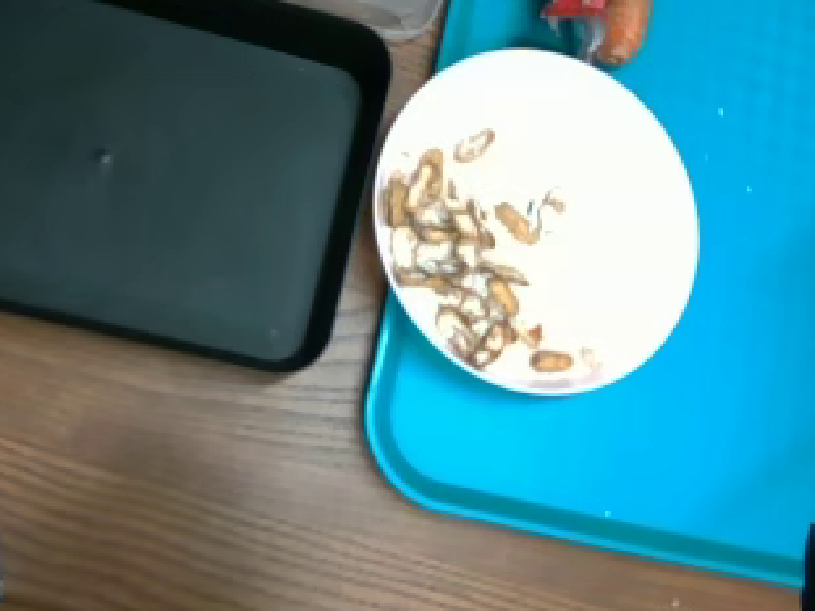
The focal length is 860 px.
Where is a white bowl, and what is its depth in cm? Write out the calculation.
Pixel: (585, 148)
Edge pixels: (412, 98), (659, 344)
Apparent span = √((659 - 412)² + (344 - 98)²) = 349 px
Real span ≈ 18.5 cm
Depth = focal length × real span / apparent span = 860 × 18.5 / 349 = 45.6 cm
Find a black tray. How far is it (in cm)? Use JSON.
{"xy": [72, 132], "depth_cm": 44.1}
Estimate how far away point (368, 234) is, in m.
0.457
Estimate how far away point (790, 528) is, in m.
0.468
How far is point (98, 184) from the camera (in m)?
0.438
